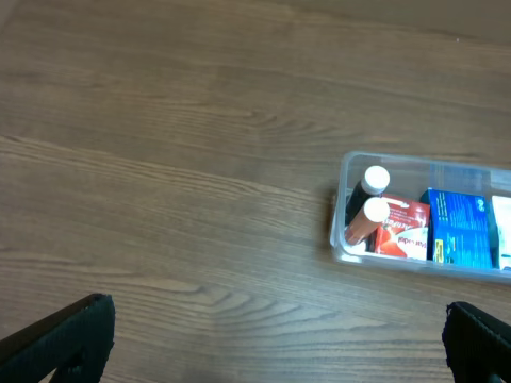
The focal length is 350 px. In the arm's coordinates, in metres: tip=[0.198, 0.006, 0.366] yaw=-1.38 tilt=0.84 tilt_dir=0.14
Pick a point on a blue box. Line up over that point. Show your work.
Blue box: at (458, 229)
Spot straight below the gripper: (257, 327)
Error right in the image ~ 0.267 m
Error up in the image ~ 0.127 m
Image right, in the arm's axes = (cos(yaw), sin(yaw)) = (cos(-1.38), sin(-1.38)) = (0.190, -0.982)
Image up, in the arm's axes = (-sin(yaw), cos(yaw)) = (0.982, 0.190)
Move = error right * image right + error up * image up = 0.267 * (0.190, -0.982) + 0.127 * (0.982, 0.190) = (0.175, -0.238) m
Target = tip + move = (0.198, 0.006) + (0.175, -0.238) = (0.373, -0.232) m
Distance to move = sqrt(0.175**2 + (-0.238)**2) = 0.295 m
Lined up before moving (within 0.02 m)? 0.295 >= 0.02, so no
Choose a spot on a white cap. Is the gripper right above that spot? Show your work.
White cap: at (377, 177)
Spot straight below the gripper: (257, 327)
Error right in the image ~ 0.131 m
Error up in the image ~ 0.163 m
Image right, in the arm's axes = (cos(yaw), sin(yaw)) = (cos(-1.38), sin(-1.38)) = (0.190, -0.982)
Image up, in the arm's axes = (-sin(yaw), cos(yaw)) = (0.982, 0.190)
Move = error right * image right + error up * image up = 0.131 * (0.190, -0.982) + 0.163 * (0.982, 0.190) = (0.185, -0.098) m
Target = tip + move = (0.198, 0.006) + (0.185, -0.098) = (0.383, -0.092) m
Distance to move = sqrt(0.185**2 + (-0.098)**2) = 0.209 m
Lined up (within 0.02 m)? 0.209 >= 0.02, so no
